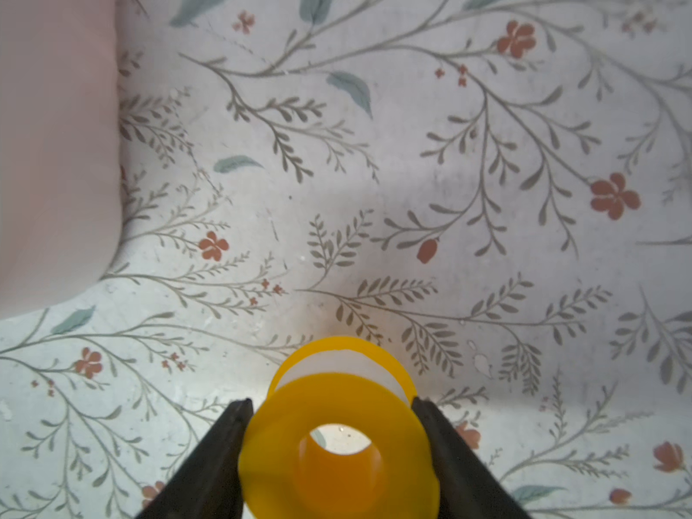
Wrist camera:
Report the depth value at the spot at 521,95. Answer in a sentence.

Relative to the camera, the spot at 521,95 sits at a depth of 0.130 m.

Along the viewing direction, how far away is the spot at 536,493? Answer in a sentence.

The distance from the camera to the spot at 536,493 comes out to 0.133 m.

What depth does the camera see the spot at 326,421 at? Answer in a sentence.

The spot at 326,421 is at a depth of 0.075 m.

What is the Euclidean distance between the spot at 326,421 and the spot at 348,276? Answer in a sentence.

A string stretched from the spot at 326,421 to the spot at 348,276 would measure 0.069 m.

